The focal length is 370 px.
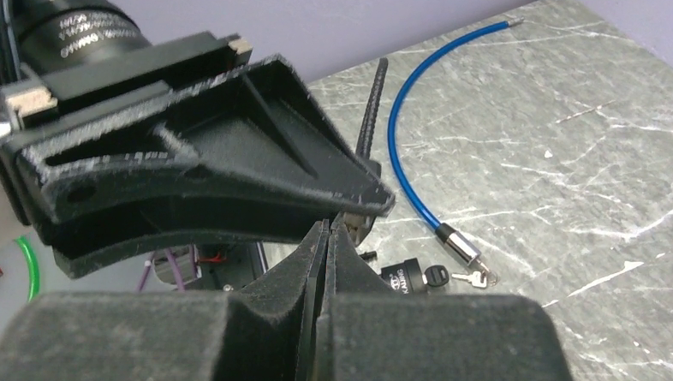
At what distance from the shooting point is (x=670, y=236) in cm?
44.5

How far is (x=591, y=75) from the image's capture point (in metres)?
0.60

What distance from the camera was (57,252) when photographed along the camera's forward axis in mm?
136

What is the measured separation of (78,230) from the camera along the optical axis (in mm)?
141

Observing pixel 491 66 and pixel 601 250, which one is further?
pixel 491 66

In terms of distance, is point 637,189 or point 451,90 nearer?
point 637,189

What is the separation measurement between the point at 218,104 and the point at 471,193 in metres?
0.45

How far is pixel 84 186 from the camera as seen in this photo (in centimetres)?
10.4

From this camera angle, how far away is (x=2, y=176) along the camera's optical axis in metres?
0.11

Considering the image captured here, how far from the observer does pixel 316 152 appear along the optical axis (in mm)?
156

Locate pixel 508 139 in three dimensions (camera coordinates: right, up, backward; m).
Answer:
(0.262, 0.078, -0.558)

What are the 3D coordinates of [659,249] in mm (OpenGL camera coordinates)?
(392, -72, -439)

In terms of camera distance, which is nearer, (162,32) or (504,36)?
(162,32)

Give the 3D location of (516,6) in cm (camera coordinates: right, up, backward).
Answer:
(38.1, 38.9, -76.4)

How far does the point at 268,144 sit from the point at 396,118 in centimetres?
49.6

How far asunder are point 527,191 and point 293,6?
0.46 m

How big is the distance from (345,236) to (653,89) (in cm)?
68.2

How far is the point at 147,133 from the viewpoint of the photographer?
12.0 centimetres

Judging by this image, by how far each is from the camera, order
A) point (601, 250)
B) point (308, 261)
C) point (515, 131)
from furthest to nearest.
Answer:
point (515, 131), point (601, 250), point (308, 261)

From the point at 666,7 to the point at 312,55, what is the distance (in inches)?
22.73

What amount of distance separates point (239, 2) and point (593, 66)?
590 mm

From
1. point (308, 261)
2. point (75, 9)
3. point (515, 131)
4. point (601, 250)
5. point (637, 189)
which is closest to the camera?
point (308, 261)

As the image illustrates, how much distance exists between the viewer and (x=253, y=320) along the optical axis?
0.04 meters
